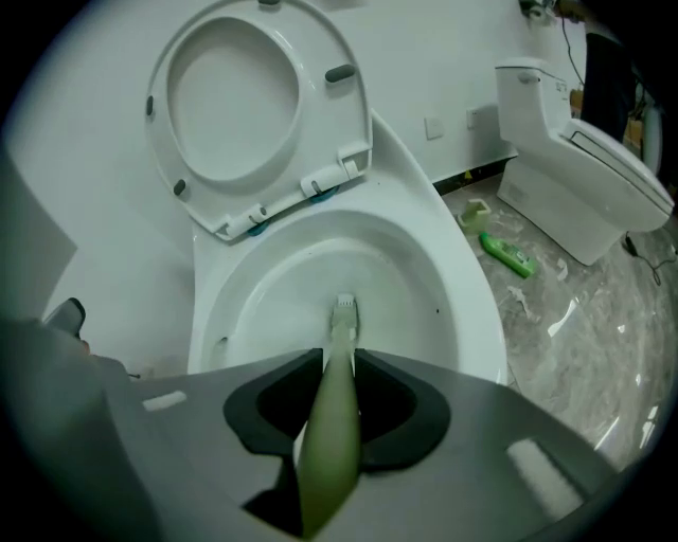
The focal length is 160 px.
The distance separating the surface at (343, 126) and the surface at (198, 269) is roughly 34.0 centimeters.
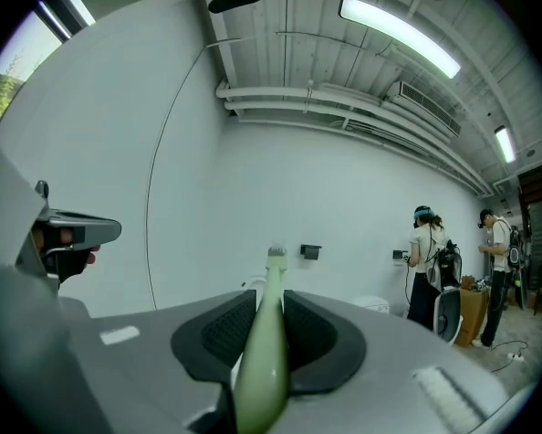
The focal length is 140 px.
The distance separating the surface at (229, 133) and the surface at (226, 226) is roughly 121.0 centimeters.
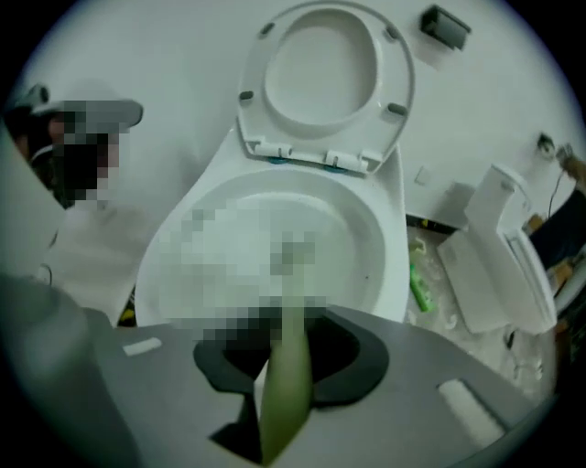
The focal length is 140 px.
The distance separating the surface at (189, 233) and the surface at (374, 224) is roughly 31.4 centimeters.
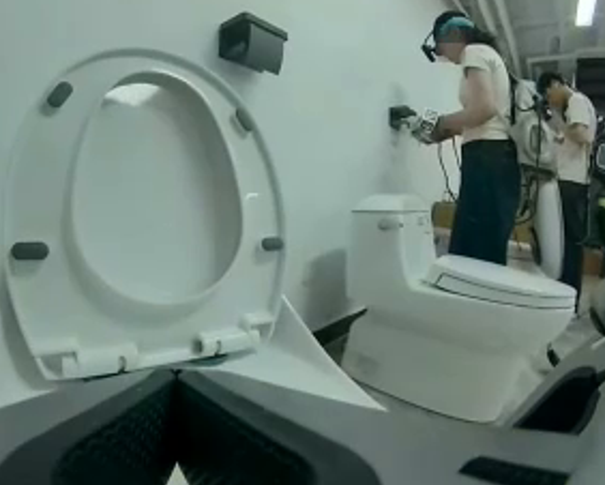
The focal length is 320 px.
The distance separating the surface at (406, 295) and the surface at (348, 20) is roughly 114.6 centimeters.
